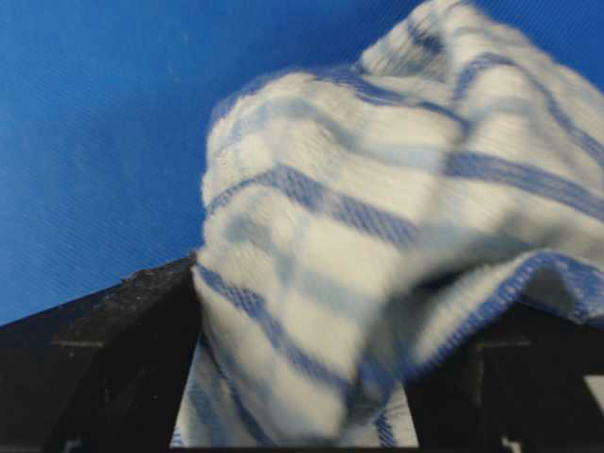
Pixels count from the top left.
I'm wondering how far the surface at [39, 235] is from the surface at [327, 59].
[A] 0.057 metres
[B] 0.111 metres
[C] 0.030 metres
B
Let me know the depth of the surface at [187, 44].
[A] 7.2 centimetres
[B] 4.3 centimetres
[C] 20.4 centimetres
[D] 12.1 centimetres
C
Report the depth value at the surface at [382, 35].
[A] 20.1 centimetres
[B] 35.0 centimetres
A
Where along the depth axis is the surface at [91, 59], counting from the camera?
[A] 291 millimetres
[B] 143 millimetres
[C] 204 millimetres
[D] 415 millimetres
C
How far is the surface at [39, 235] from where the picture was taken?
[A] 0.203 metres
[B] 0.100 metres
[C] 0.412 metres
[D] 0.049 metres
A
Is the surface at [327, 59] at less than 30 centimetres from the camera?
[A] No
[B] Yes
B
